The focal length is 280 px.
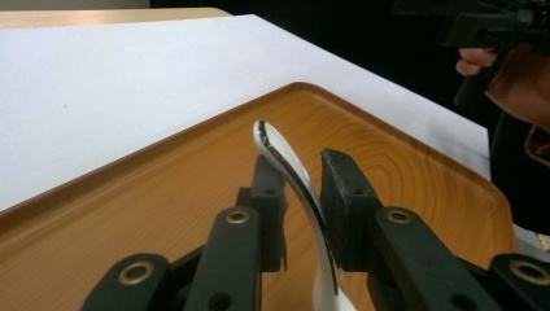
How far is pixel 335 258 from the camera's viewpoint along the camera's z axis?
0.086 meters

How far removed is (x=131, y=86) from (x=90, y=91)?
0.037 meters

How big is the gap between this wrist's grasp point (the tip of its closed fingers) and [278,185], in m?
0.033

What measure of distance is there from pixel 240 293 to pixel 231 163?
0.180 meters

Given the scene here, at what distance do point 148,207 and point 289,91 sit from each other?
0.229 metres

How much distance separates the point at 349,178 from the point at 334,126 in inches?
9.49

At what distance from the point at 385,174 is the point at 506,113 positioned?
0.196 metres

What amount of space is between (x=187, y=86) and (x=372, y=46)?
92.8cm

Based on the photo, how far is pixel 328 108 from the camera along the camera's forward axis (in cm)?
35.2

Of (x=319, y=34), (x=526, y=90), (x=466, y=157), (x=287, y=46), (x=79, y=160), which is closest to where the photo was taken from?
(x=79, y=160)

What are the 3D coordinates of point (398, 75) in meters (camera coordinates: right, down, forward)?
(0.441, -0.286, 1.001)

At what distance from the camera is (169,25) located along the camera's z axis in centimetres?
42.3

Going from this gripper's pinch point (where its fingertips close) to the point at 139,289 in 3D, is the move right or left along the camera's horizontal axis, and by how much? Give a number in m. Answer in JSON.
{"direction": "left", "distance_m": 0.035}

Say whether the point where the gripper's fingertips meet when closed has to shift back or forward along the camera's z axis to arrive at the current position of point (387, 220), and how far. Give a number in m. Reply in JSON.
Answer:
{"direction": "back", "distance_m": 0.045}

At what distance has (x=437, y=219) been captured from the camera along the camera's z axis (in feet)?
0.803

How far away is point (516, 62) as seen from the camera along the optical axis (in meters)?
0.282

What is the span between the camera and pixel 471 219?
0.259 m

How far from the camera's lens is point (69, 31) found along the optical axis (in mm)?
322

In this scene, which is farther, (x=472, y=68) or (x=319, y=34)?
(x=319, y=34)

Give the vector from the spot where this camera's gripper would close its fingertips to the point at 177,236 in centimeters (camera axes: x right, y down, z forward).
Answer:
(-6.7, 4.0, 5.1)

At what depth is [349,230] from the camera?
0.078 m

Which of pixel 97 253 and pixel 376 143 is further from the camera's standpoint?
pixel 376 143

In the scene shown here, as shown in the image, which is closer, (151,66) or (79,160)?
(79,160)

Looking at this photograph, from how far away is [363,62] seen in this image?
1.083 meters

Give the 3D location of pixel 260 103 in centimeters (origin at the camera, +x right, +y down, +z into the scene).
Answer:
(-1.6, -5.7, 30.2)

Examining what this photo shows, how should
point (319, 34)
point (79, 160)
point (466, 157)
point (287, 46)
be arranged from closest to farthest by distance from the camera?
point (79, 160), point (466, 157), point (287, 46), point (319, 34)

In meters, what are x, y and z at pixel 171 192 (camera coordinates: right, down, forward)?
(-0.069, 0.025, 0.188)
